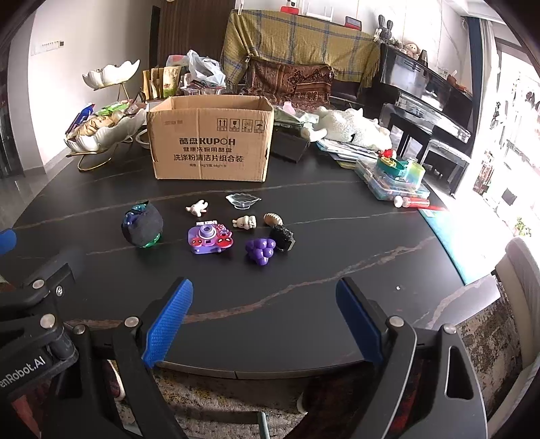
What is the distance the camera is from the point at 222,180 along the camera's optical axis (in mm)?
417

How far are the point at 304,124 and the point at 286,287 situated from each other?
1.523 feet

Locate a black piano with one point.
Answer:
[425, 91]

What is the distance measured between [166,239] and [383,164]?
0.51m

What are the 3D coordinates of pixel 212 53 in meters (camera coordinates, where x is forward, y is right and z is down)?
(1.304, -0.445, -1.411)

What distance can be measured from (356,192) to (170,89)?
5.254 feet

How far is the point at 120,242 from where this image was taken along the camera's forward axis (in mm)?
270

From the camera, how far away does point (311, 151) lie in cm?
58.1

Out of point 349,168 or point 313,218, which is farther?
point 349,168

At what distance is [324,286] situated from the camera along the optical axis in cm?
25.8

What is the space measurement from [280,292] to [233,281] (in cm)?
6.1

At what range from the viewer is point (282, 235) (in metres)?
0.28

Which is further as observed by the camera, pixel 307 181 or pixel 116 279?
pixel 307 181

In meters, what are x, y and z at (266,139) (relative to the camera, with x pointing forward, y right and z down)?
(0.356, 0.004, -0.145)

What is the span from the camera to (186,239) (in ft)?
0.97

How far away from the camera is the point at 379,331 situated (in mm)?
64

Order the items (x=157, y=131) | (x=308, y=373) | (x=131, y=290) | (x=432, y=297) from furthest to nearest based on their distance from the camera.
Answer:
(x=157, y=131), (x=432, y=297), (x=131, y=290), (x=308, y=373)

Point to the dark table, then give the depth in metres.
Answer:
(304, 324), 0.218 metres

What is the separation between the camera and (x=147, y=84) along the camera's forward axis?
1.20 metres
